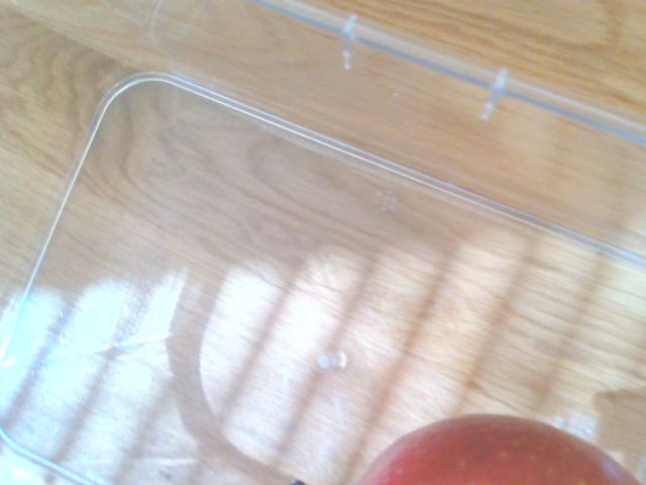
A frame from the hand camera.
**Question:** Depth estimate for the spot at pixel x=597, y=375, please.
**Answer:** 0.216 metres

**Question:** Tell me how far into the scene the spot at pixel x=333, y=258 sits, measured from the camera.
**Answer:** 0.228 metres

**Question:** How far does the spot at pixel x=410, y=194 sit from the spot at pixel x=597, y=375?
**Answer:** 0.091 metres

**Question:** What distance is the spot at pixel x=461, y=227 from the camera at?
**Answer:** 0.224 metres

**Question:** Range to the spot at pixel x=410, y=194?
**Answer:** 0.227 metres

